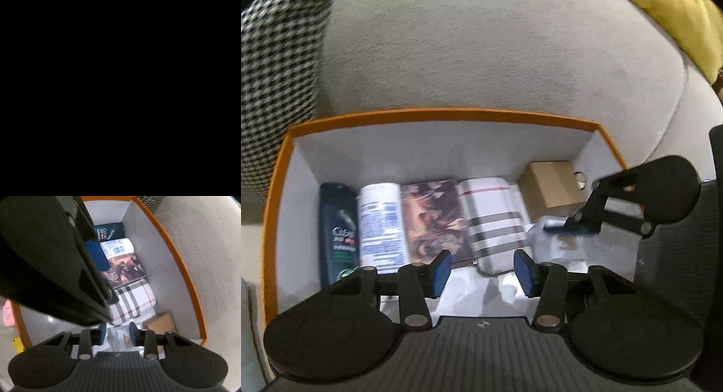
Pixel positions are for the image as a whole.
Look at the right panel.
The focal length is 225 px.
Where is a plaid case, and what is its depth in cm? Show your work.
Location: (495, 219)
Opposite edges: (484, 177), (506, 273)
Span in the image = sqrt((506 - 484)**2 + (273 - 177)**2) = 98 px
Physical span ~ 10.2 cm
Distance from the camera = focal length * physical span / span in the image = 225 * 10.2 / 98 = 23.4 cm
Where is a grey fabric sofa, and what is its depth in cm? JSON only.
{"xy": [482, 66], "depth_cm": 18.1}
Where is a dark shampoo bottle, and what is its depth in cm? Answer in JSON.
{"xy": [337, 229], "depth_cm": 16.1}
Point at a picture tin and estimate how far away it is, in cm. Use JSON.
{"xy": [434, 218], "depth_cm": 20.2}
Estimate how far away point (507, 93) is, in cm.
20.5
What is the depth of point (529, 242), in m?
0.222
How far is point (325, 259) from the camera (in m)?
0.144
